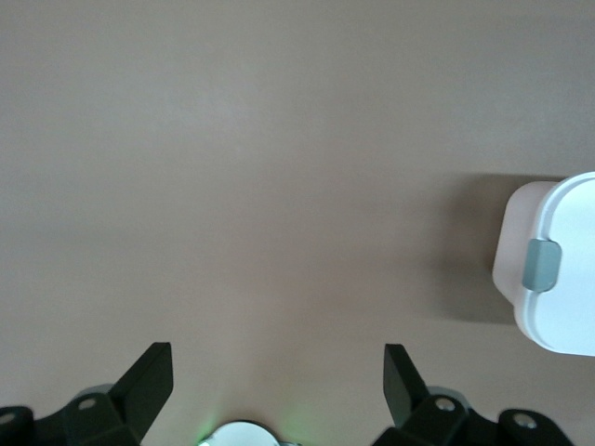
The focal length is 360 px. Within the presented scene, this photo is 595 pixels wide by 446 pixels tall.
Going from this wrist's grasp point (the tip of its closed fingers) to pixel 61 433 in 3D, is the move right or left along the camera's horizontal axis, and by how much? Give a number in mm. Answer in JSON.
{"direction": "left", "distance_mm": 55}

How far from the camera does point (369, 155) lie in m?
0.579

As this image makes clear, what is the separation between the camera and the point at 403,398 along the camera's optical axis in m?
0.119

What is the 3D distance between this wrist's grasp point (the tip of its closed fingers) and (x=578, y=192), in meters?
0.444

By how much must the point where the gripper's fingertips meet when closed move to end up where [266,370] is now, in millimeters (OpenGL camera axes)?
(-53, -206, -507)

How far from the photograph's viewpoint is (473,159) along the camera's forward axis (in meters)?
0.570

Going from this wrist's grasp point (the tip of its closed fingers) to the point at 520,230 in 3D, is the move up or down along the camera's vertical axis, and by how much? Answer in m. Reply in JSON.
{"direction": "up", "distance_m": 0.057}

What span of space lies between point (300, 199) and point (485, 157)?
0.302 metres

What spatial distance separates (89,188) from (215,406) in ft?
1.534

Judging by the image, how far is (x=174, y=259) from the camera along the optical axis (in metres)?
0.636

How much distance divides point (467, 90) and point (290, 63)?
275mm

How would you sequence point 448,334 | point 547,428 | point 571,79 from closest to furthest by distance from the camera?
point 547,428 → point 571,79 → point 448,334

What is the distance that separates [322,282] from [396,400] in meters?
0.501

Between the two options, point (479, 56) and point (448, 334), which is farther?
point (448, 334)

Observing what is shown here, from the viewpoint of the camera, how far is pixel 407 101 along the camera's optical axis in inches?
21.99

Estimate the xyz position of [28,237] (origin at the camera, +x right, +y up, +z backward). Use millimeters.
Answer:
(-491, -19, -644)

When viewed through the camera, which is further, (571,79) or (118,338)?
(118,338)

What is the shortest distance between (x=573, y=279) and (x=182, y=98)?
612 mm

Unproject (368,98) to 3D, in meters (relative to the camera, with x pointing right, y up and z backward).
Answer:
(0.106, 0.201, -0.561)

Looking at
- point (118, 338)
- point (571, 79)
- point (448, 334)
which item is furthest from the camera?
point (118, 338)

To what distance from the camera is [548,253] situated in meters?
0.439

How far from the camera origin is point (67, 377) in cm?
70.1

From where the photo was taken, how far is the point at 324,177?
59.1 cm

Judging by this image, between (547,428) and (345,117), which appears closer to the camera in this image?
(547,428)

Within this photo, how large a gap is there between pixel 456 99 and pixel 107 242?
0.632m

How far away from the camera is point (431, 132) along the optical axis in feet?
1.857

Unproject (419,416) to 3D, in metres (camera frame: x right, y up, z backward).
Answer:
(0.033, -0.052, -0.099)
